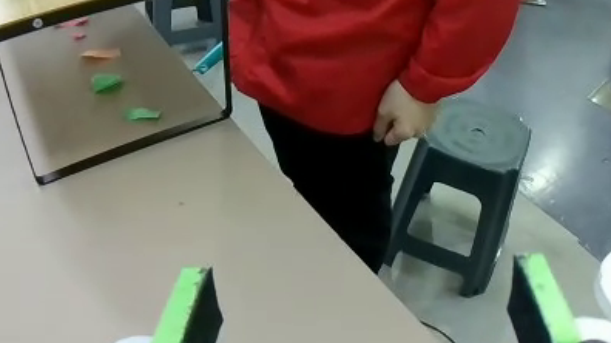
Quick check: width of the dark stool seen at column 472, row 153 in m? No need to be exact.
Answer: 0.3m
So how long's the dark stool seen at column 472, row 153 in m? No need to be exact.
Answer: 0.4m
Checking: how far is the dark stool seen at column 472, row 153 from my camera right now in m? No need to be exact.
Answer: 1.3m
